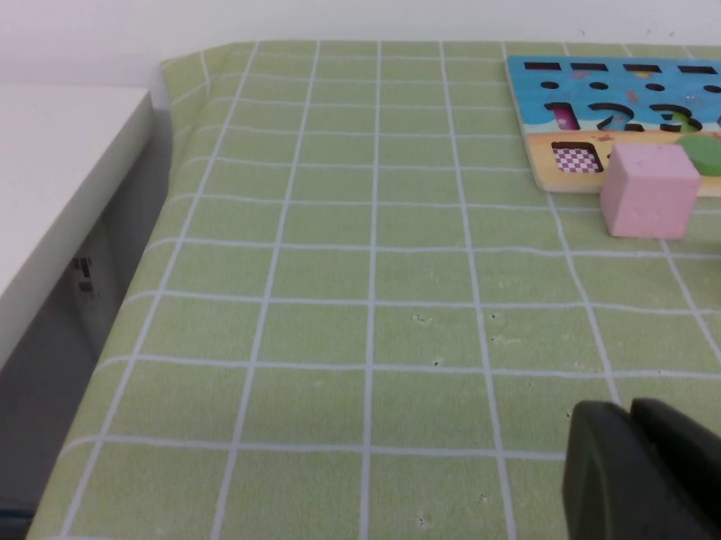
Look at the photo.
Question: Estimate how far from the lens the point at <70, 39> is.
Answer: Approx. 57.1 centimeters

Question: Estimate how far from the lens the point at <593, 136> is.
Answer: Approx. 43.0 centimeters

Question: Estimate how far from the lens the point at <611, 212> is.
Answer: Approx. 36.8 centimeters

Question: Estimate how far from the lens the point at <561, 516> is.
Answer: Approx. 23.8 centimeters

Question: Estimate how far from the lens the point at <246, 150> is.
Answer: Approx. 44.0 centimeters

